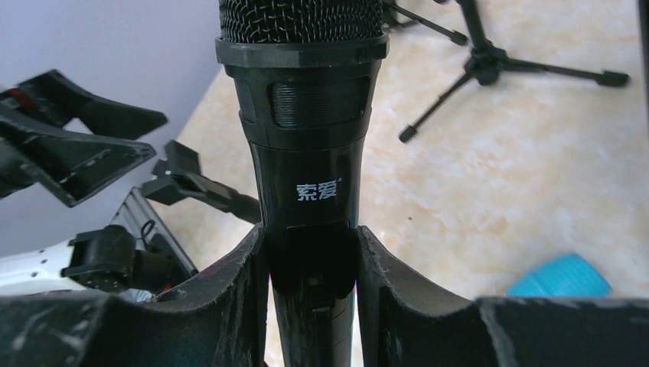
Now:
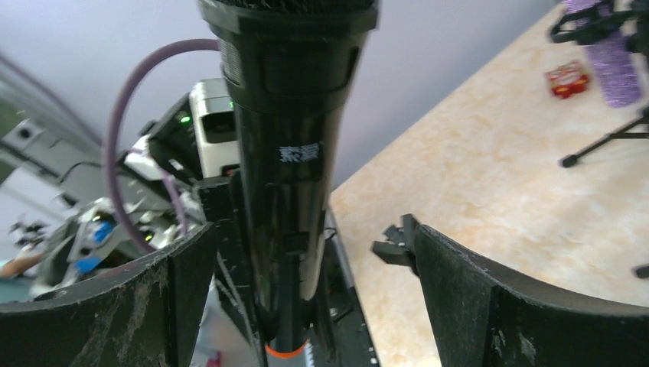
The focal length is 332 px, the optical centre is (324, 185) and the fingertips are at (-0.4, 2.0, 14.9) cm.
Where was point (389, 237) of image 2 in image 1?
[157, 174]
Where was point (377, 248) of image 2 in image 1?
[149, 190]
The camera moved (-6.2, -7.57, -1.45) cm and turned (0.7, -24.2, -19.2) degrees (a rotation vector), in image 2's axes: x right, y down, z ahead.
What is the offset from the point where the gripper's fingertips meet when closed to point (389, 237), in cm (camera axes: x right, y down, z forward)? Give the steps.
In image 1: (157, 174)
Lens distortion: small
Without the rotation = (157, 174) rotated by (-0.7, 24.2, 19.2) degrees = (318, 152)
Shift in y = 152 − 237 = -85 px
Pixels from centre = 152 − 185 = -33 px
Depth = (focal length × move down − pixels from centre × move ahead) / shift = (332 × (-7.57) − (-33) × (-1.45)) / (-85) = (-2513.24 − 47.85) / (-85) = -2561.09 / (-85) = 30.1 cm
Right of the camera = (x − centre x) × depth / focal length = (389 − 324) × 30.1 / 332 = 5.9 cm
Down from the camera = (y − centre y) × depth / focal length = (237 − 185) × 30.1 / 332 = 4.7 cm
Offset = (right, down, depth) − fingertips = (5.9, 4.7, 30.1) − (-0.4, 2.0, 14.9) = (6.3, 2.7, 15.2) cm
If I closed now, would that point be between the fingertips? no
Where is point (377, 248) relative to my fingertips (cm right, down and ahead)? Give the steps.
In image 1: (149, 190)
Lens distortion: small
Without the rotation = (149, 190) rotated by (-0.7, 24.2, 19.2) degrees = (307, 164)
Shift in y = 164 − 248 = -84 px
Pixels from centre = 164 − 185 = -21 px
Depth = (focal length × move down − pixels from centre × move ahead) / shift = (332 × (-7.57) − (-21) × (-1.45)) / (-84) = (-2513.24 − 30.45) / (-84) = -2543.69 / (-84) = 30.3 cm
Right of the camera = (x − centre x) × depth / focal length = (377 − 324) × 30.3 / 332 = 4.8 cm
Down from the camera = (y − centre y) × depth / focal length = (248 − 185) × 30.3 / 332 = 5.7 cm
Offset = (right, down, depth) − fingertips = (4.8, 5.7, 30.3) − (-0.4, 2.0, 14.9) = (5.2, 3.7, 15.4) cm
If I closed now, would that point be between the fingertips? no
